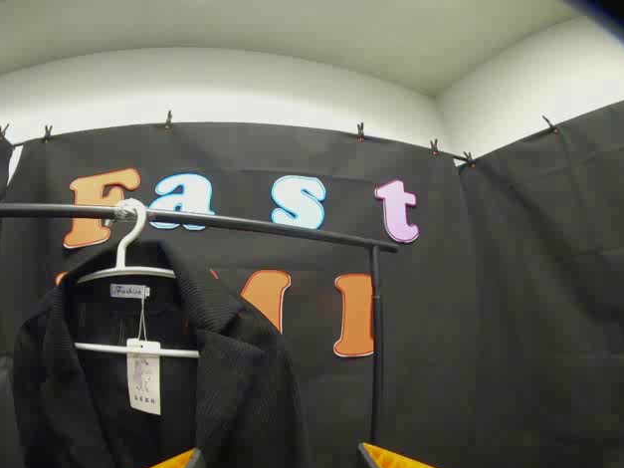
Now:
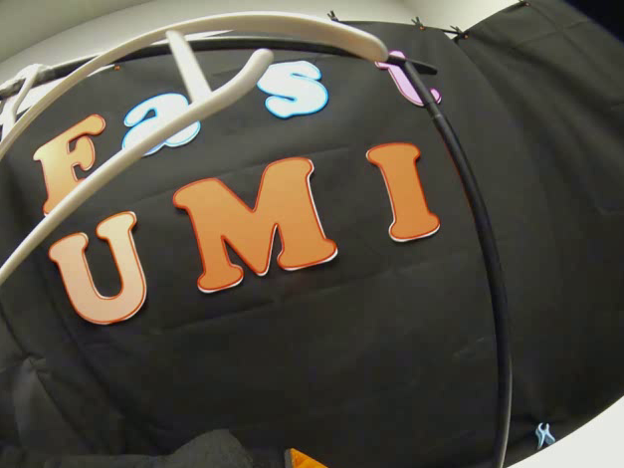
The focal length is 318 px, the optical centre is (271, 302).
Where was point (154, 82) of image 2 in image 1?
[194, 156]
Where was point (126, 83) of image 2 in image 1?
[171, 147]
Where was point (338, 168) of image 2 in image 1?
[309, 288]
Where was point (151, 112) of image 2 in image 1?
[180, 188]
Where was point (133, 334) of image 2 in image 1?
[96, 371]
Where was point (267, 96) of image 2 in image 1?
[275, 206]
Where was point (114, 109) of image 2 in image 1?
[152, 170]
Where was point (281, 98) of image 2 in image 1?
[285, 212]
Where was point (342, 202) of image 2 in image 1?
[304, 316]
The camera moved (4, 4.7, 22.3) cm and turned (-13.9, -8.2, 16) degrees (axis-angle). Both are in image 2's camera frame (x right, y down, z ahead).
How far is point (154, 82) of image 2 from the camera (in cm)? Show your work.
Same point in image 1: (194, 156)
Lens distortion: too large to triangulate
Depth by eye: about 78.3 cm
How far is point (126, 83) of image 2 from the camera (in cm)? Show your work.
Same point in image 1: (171, 147)
Lens distortion: too large to triangulate
Depth by eye: about 78.1 cm
